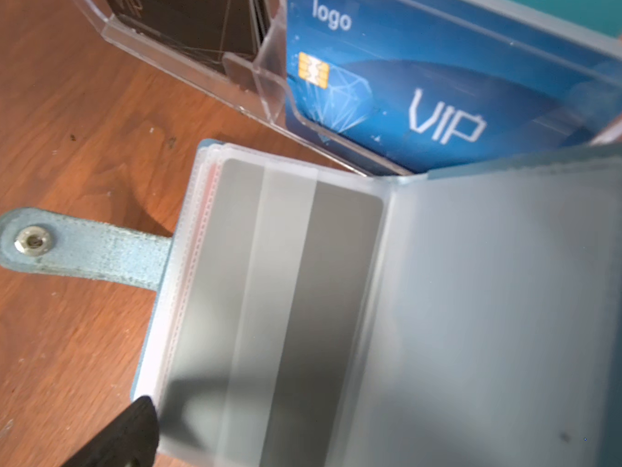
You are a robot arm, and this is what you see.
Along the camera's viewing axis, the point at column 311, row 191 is 10 cm out.
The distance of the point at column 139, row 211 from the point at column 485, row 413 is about 14 cm.
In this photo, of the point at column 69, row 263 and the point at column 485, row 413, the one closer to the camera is the point at column 485, row 413.
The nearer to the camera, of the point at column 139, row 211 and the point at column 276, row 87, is the point at column 276, row 87.
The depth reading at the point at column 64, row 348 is 14 cm.
